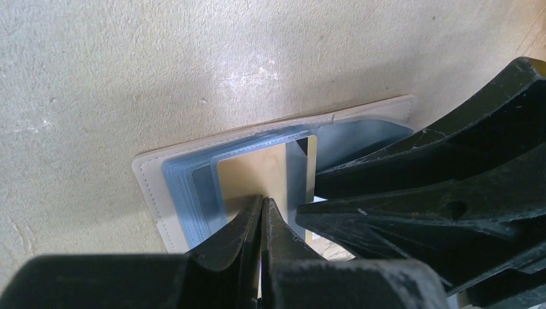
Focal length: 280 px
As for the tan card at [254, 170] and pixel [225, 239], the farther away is the tan card at [254, 170].
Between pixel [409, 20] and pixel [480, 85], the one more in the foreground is pixel [409, 20].
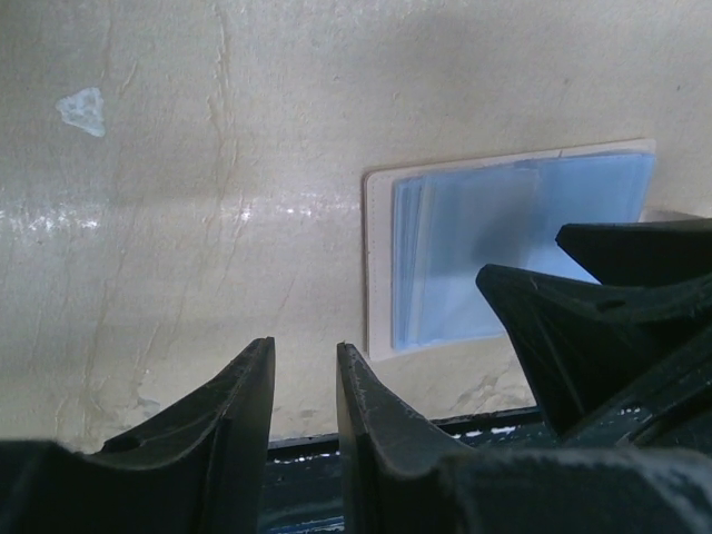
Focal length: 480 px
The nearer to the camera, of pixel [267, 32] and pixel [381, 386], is pixel [381, 386].
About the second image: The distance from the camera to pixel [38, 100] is 165 mm.
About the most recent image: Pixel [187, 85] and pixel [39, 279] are 102 mm apart.
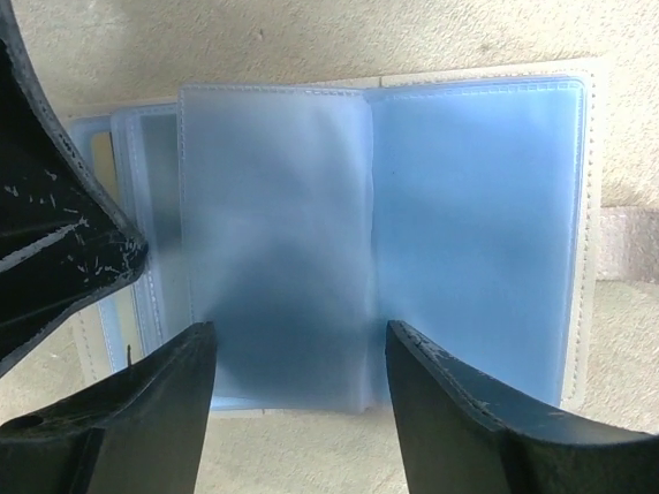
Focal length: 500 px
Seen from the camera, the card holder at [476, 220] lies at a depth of 140 mm.
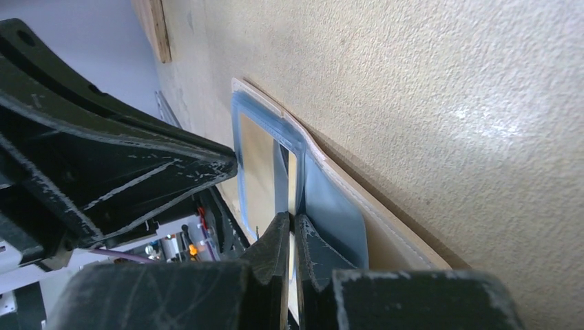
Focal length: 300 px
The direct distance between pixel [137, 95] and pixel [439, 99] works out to 655 mm.
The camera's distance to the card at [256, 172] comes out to 176 mm.
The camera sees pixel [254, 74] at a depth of 165 mm.
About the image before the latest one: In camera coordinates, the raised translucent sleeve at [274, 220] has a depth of 139 mm.
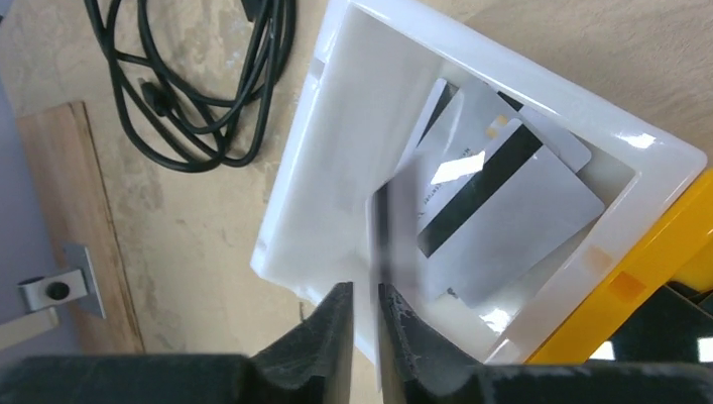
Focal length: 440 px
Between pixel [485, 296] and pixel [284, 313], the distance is 176 mm.
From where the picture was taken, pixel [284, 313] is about 340 mm away.
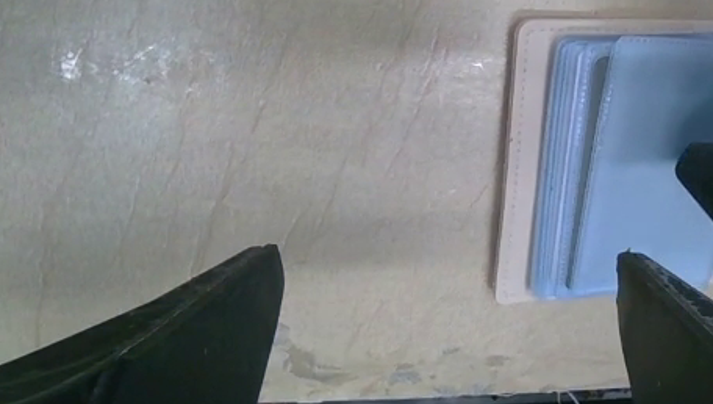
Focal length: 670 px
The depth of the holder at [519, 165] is 218 mm.
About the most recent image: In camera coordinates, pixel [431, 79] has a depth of 204 mm.
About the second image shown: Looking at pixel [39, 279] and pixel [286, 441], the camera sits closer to pixel [39, 279].
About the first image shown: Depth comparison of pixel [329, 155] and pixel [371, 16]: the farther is pixel [329, 155].
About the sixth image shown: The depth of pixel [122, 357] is 92 mm.
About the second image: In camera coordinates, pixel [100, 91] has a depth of 170 mm.
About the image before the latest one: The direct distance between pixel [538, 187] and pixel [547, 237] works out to 23 mm.
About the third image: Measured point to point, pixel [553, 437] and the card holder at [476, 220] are 81 mm apart.
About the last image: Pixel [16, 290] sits 238 mm from the camera.
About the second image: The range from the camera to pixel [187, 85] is 178 mm.
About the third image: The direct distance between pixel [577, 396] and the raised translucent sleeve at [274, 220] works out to 111 mm.
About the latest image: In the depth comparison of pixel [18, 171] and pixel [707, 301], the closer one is pixel [707, 301].
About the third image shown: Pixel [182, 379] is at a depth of 104 mm.
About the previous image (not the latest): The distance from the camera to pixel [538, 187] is 190 mm.
